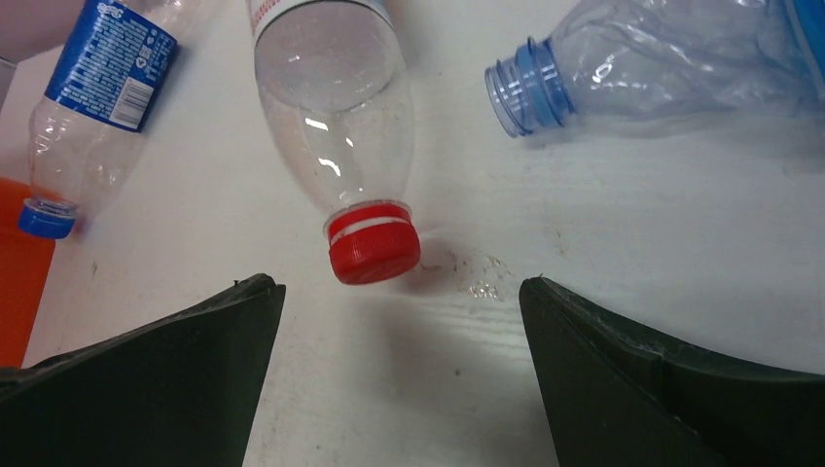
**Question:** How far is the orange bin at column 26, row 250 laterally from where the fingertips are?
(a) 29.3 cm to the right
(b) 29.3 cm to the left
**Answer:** b

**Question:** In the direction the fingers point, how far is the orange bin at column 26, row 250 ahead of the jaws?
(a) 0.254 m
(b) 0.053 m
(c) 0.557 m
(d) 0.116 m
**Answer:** d

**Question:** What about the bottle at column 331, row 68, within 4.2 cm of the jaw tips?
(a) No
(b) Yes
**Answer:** a

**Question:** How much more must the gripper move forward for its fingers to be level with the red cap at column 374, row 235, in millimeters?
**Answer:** 8 mm

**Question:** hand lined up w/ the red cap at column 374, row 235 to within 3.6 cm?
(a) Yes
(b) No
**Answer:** a

